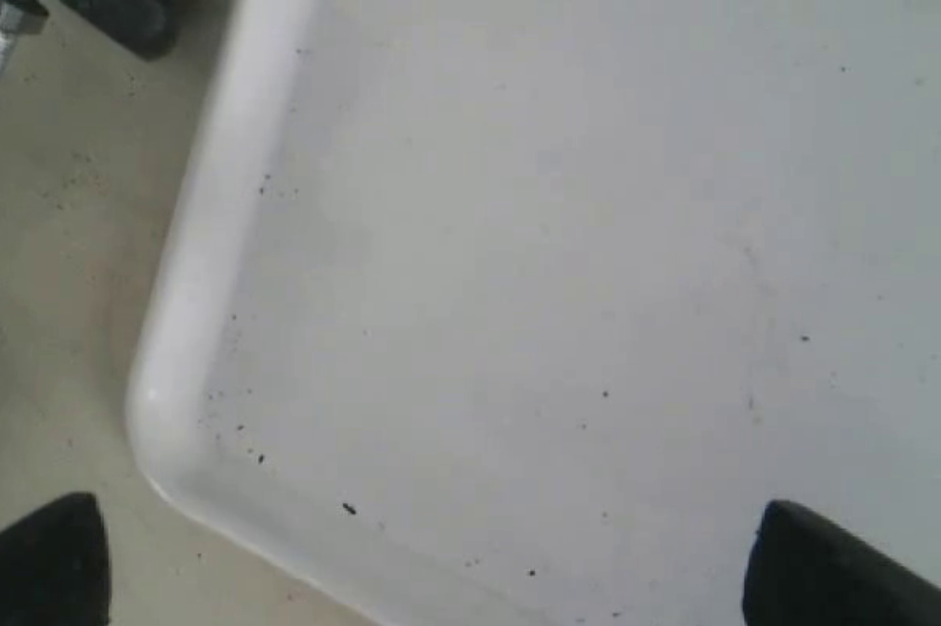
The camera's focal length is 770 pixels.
Along the tool axis, the white tray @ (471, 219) sits beyond the tool tip by 96 mm.
Aligning the claw with the white tray in the gripper frame takes 11 mm to the right and 33 mm up.
